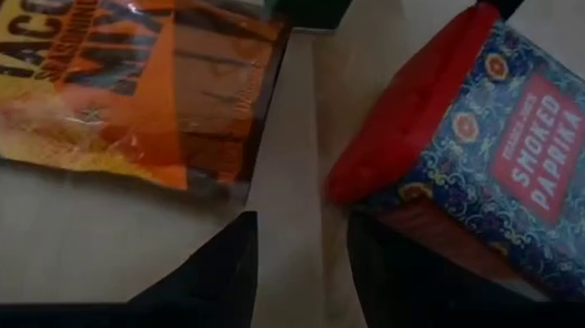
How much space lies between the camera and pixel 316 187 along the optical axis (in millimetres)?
124

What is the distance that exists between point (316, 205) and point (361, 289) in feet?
0.113

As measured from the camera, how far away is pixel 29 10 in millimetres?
105

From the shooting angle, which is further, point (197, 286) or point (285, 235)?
point (285, 235)

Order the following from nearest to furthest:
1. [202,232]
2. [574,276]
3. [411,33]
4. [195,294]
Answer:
1. [195,294]
2. [574,276]
3. [202,232]
4. [411,33]

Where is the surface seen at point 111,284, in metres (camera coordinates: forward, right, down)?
(0.097, -0.051, 0.034)

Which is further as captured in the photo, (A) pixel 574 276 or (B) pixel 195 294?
(A) pixel 574 276

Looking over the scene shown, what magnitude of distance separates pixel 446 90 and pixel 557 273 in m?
0.051

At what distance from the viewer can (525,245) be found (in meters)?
0.088

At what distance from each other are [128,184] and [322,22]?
96 millimetres

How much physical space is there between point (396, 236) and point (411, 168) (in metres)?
0.017

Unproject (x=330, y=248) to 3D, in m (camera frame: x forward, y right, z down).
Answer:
(0.118, 0.012, 0.028)

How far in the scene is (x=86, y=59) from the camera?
0.101 meters

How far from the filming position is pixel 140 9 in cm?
10.8

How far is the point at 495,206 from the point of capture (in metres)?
0.087

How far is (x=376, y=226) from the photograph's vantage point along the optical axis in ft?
0.316

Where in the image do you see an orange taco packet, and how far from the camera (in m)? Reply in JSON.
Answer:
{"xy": [103, 64], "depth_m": 0.101}

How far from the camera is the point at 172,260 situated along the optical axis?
0.339 feet
